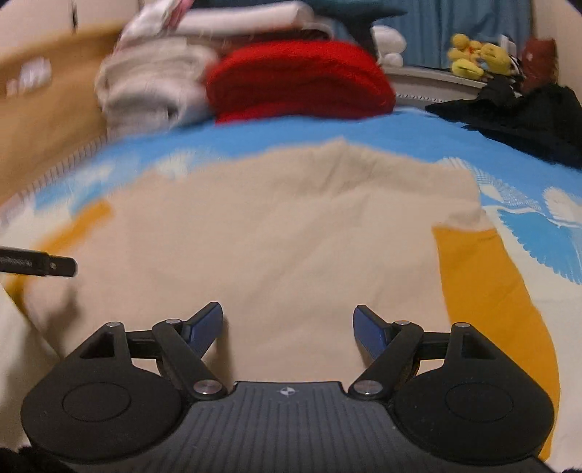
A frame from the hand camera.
[request] Identify whichever of the spot at pixel x=208, y=127 and the spot at pixel x=484, y=356 lies farther from the camera. Tell me briefly.
[reply] My answer is the spot at pixel x=208, y=127.
[request] Looking at this photo, what's the depth of the spot at pixel x=217, y=140 (centimetres)? Tell me briefly.
[reply] About 69 centimetres from the camera.
[request] What depth does the camera see the spot at pixel x=319, y=77 at (centimetres)? Tell me briefly.
[reply] Around 66 centimetres.
[request] As seen in the photo, which lies farther from the camera: the spot at pixel x=383, y=88 or the spot at pixel x=513, y=154? Tell me briefly.
[reply] That's the spot at pixel x=383, y=88.
